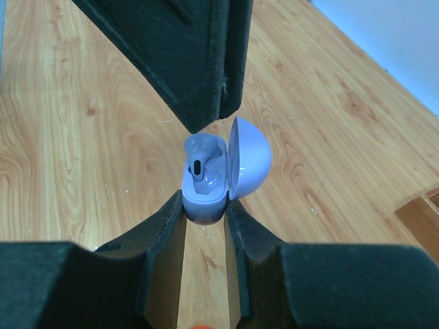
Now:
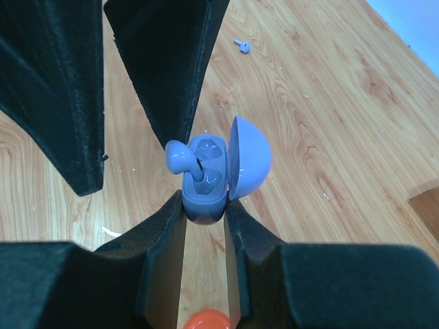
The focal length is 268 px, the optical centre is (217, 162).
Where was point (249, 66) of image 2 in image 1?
hidden
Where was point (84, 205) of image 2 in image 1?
[78, 227]
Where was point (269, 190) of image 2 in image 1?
[258, 207]
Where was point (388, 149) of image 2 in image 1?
[372, 165]
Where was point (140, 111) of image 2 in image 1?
[134, 136]
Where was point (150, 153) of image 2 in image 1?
[143, 176]
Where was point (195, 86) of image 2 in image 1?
moved
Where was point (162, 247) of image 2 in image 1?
on the gripper
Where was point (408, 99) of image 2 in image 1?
[388, 117]
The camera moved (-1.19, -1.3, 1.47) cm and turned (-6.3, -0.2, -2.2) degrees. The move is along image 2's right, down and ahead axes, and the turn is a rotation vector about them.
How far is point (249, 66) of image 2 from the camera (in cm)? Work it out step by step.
Same point in image 1: hidden, so can't triangulate
Depth by eye ≈ 41.9 cm
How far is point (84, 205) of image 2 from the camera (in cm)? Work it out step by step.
Same point in image 1: (78, 227)
Lens distortion: small
With the camera's turn undone = (78, 227) rotated by (6.3, 0.2, 2.2) degrees = (80, 191)
Parallax in y = 191 − 205 = -14 px
Pixels from centre = 191 − 162 = 29 px
Depth = (focal length × move down − pixels from centre × move ahead) ÷ parallax = (268 × (-1.3) − 29 × 1.47) ÷ (-14) = (-348.4 − 42.63) ÷ (-14) = -391.03 ÷ (-14) = 27.9 cm
